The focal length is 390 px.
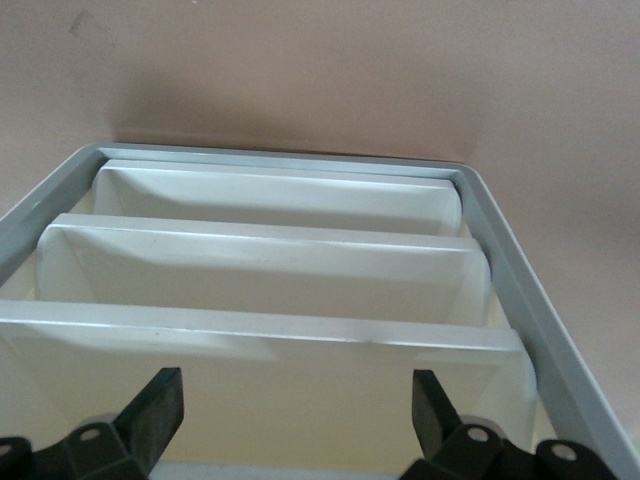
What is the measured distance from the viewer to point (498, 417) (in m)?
0.182

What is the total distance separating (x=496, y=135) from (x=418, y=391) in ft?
0.657

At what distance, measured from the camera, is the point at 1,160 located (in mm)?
304

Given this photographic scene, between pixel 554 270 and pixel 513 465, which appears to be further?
pixel 554 270

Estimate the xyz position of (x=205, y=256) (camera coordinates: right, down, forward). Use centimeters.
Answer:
(-7.0, 0.7, 23.2)

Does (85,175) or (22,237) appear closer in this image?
(22,237)

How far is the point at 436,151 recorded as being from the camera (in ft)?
0.918

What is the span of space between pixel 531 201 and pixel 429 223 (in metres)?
0.087

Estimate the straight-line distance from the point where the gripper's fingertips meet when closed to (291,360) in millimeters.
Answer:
16

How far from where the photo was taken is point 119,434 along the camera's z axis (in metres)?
0.110

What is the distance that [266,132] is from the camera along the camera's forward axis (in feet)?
0.907

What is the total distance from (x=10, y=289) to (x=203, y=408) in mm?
116

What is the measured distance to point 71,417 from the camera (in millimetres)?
224

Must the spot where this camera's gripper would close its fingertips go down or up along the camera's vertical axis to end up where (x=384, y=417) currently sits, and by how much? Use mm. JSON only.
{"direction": "down", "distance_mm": 32}

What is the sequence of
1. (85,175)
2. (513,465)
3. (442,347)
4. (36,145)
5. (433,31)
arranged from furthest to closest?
(36,145) → (85,175) → (433,31) → (442,347) → (513,465)

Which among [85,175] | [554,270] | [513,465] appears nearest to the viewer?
[513,465]

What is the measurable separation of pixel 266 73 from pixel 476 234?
169 millimetres

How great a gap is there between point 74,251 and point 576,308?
428mm

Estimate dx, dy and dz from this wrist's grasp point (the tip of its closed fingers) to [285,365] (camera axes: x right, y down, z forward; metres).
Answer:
(-0.007, -0.006, 0.016)

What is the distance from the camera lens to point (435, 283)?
23.7cm

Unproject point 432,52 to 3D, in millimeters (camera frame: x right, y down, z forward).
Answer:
(67, -118, 236)

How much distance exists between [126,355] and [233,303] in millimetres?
86

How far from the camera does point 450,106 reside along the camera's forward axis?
0.257m

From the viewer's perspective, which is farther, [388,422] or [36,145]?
[36,145]

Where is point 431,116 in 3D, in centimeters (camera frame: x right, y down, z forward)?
(7.4, -8.7, 26.2)

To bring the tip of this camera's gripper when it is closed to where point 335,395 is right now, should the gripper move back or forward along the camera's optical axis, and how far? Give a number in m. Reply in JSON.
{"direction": "forward", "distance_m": 0.032}

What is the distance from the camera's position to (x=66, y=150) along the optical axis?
29.5cm
